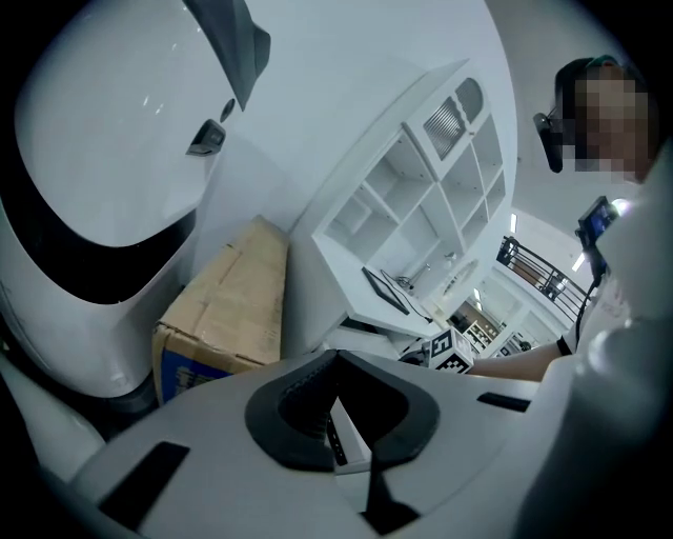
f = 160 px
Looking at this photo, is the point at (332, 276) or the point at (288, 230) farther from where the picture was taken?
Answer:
the point at (288, 230)
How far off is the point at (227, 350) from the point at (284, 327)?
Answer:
27.8 centimeters
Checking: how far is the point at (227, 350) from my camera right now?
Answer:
14.4 centimeters
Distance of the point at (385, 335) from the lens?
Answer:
58.7 centimeters
